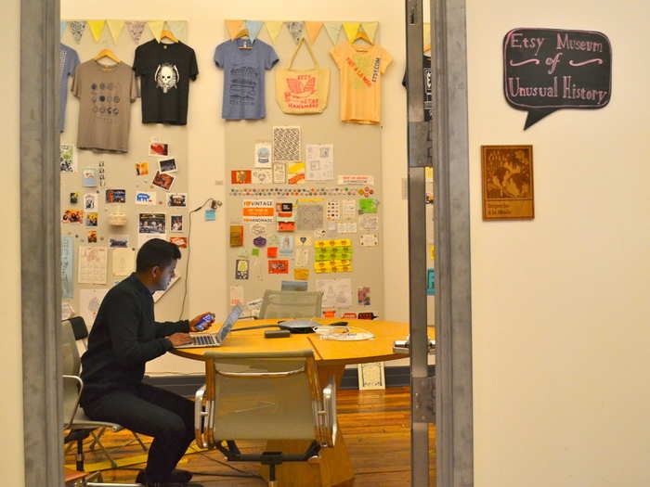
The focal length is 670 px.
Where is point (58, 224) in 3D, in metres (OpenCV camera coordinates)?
(-0.72, -0.05, 1.79)

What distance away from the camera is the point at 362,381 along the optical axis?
18.1ft

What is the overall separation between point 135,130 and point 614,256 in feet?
14.2

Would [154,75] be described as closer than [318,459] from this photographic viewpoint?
No

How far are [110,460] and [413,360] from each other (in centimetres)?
250

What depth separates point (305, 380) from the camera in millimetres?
2701

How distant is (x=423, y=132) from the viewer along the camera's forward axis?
1.95 meters

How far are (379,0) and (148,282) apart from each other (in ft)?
11.0

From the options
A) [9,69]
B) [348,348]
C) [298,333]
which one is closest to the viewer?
[9,69]

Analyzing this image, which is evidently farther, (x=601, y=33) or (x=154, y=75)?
(x=154, y=75)

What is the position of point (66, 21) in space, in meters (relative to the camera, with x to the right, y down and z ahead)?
(-2.07, -1.77, 5.32)

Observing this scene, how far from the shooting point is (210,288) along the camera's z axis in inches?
215

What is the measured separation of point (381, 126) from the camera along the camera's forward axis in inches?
218

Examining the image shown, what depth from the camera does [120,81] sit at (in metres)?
5.32

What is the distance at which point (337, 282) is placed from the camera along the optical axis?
18.2 feet

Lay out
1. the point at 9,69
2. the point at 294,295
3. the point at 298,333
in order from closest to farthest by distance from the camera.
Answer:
the point at 9,69 → the point at 298,333 → the point at 294,295

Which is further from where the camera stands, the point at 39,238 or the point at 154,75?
the point at 154,75

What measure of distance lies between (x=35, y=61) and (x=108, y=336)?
1.80m

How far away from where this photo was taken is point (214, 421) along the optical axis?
2.79 m

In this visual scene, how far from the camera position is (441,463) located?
6.12 feet

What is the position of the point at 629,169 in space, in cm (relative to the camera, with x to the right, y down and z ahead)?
(86, -21, 188)

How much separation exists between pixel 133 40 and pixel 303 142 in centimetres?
159

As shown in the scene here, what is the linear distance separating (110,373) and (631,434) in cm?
231
